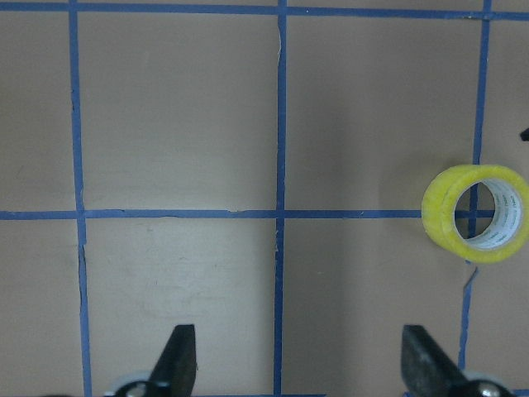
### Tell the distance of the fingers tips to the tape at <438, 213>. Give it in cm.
It's 33.6 centimeters.

